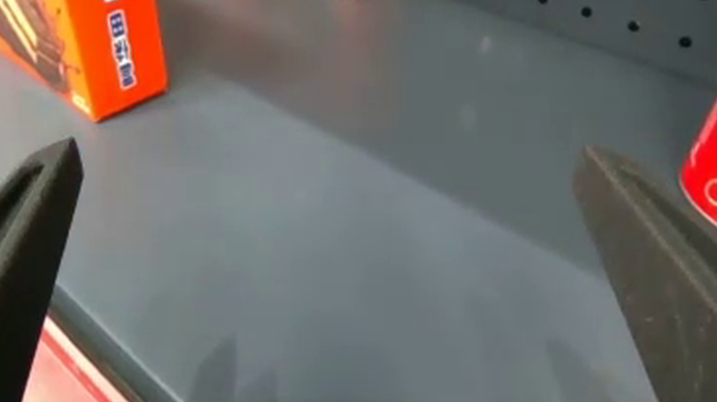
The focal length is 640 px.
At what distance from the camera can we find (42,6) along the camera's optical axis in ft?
0.92

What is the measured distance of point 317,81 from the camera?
32.5 centimetres

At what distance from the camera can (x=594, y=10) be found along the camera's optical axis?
38.5 centimetres

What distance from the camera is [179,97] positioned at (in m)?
0.31

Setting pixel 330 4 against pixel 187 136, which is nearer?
pixel 187 136

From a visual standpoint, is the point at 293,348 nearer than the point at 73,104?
Yes

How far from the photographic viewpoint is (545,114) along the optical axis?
313mm

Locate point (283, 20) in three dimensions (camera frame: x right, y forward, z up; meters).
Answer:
(-0.044, 0.374, 0.107)

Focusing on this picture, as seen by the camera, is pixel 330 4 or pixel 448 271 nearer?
pixel 448 271

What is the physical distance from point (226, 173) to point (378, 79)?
0.330 ft

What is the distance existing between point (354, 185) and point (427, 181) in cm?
3.1

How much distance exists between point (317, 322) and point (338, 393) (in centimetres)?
2.7

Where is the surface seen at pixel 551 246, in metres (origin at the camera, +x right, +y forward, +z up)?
(0.073, 0.255, -0.017)

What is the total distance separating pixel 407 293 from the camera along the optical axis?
0.23 m

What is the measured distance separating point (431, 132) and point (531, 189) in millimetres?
52

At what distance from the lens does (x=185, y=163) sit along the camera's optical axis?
27.4 cm

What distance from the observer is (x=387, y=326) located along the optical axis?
0.22 metres

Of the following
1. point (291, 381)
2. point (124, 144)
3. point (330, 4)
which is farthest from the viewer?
point (330, 4)

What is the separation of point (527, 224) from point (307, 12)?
19.8 cm

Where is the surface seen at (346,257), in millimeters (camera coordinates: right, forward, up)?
(-5, 243, -21)

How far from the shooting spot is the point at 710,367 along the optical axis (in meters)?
0.09

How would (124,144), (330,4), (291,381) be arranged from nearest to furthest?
(291,381)
(124,144)
(330,4)

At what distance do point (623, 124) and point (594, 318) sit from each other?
0.12 metres
